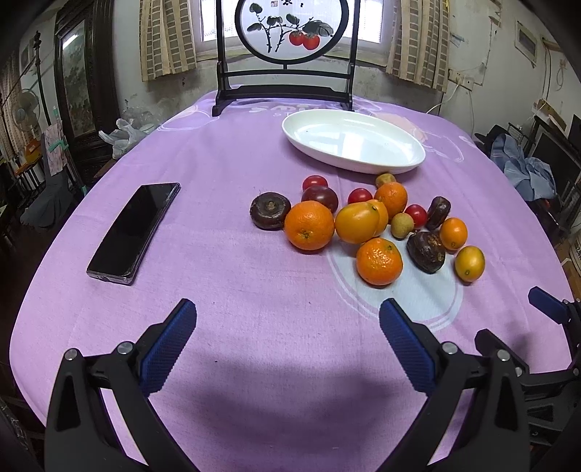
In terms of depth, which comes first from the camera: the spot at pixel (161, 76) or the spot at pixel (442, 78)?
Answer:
I'd say the spot at pixel (442, 78).
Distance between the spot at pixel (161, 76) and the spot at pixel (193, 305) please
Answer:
Looks like 124.0 centimeters.
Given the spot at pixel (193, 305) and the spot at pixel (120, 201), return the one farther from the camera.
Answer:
The spot at pixel (120, 201) is further away.
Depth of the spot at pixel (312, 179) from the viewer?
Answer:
25.4 centimeters, roughly.
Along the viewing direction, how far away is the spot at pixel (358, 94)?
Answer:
That's 98.4 centimeters.
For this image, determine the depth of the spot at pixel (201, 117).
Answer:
It's about 47.4 centimeters away.
